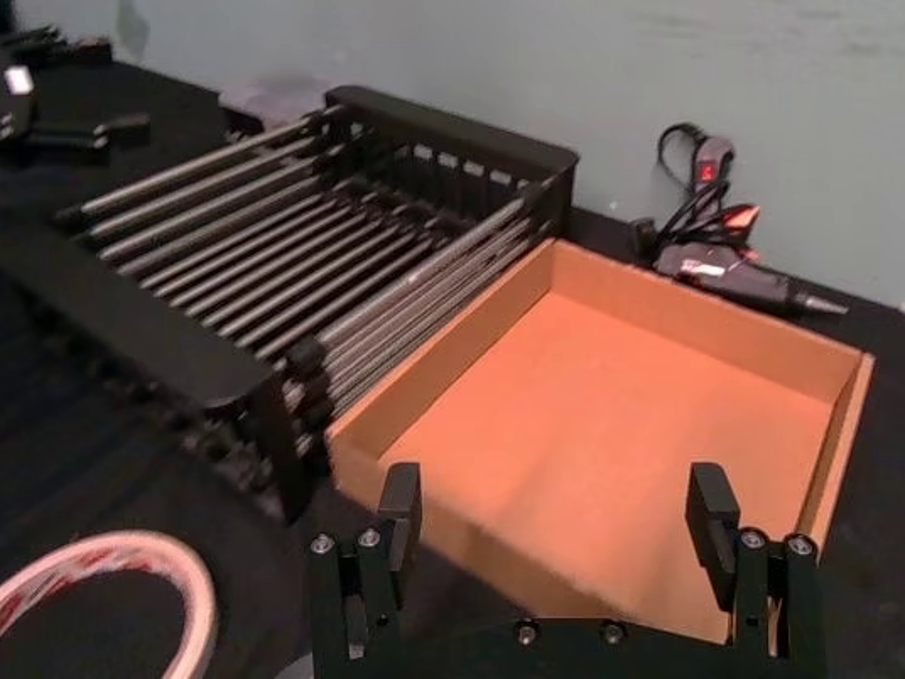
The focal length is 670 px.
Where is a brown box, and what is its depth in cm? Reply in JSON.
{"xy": [556, 416], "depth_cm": 35.9}
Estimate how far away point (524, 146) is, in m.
0.438
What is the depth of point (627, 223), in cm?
53.4
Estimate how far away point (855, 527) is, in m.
0.309
